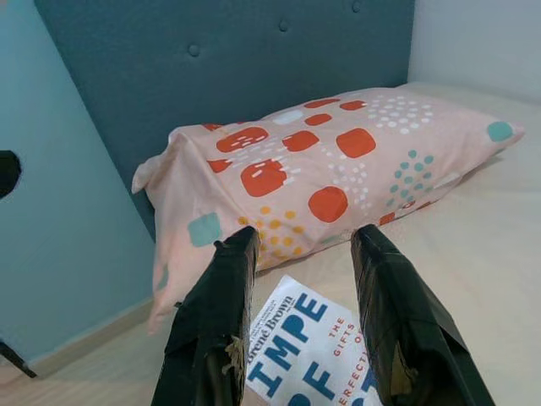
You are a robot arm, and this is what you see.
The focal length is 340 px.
Based on this photo, what's the distance between the book near (308, 346) and point (99, 360), in centimeters?
=> 77.5 centimeters
In terms of depth, which comes first from the camera: point (100, 71) or point (390, 55)?
=> point (100, 71)
From the camera, how far is point (172, 201), in centimeters?
=> 55.9 centimeters
From where this photo was taken, how far away is the book near (308, 346), in centimeters?
=> 42.3 centimeters
Can you tell how far point (99, 360) is from the camera, in centimeters?
=> 93.7 centimeters
Does point (539, 205) or point (321, 374) sit farther from the camera?
=> point (539, 205)
How far from the camera would you say point (225, 56) is, in centimeters?
=> 72.0 centimeters
